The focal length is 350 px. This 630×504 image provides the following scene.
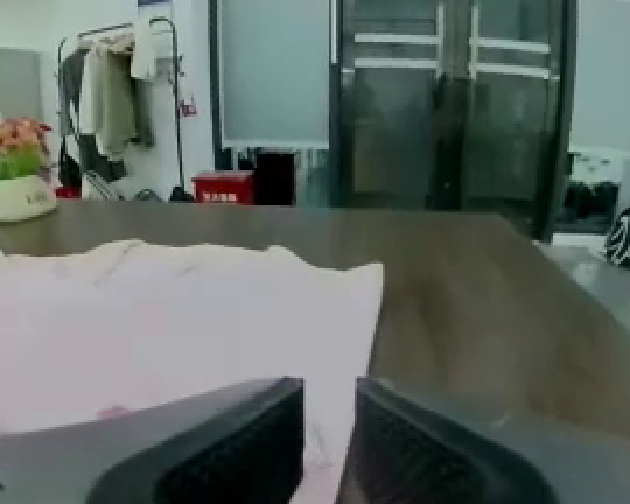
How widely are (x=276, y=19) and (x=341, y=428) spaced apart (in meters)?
2.692

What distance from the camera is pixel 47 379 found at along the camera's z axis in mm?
199

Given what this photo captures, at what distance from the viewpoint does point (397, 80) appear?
218.7 cm

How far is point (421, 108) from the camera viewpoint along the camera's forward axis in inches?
87.91

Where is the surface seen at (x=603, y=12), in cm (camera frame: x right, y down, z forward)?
(207.0, -164.8, 171.3)

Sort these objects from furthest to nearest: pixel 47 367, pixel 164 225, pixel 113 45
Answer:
pixel 113 45, pixel 164 225, pixel 47 367

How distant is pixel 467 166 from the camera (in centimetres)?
233.1

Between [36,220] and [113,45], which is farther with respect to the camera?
[113,45]

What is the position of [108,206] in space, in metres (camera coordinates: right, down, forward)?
(-0.396, -0.080, 0.615)

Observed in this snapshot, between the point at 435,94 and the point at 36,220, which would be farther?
the point at 435,94

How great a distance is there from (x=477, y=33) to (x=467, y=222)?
216.6cm

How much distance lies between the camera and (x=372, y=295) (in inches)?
12.04

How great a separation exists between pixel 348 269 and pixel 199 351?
0.628 ft

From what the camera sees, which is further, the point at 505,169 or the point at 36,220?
the point at 505,169

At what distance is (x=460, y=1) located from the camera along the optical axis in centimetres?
188.8

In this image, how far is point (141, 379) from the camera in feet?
0.696

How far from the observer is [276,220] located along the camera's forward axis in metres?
0.549

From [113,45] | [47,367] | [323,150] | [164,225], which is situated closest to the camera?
[47,367]

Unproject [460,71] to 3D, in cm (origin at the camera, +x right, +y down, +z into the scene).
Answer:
(99.4, -121.1, 207.8)

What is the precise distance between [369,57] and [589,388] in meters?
2.432

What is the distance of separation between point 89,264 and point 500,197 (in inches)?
102.93

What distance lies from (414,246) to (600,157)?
2745mm

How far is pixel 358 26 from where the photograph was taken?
2.091 metres
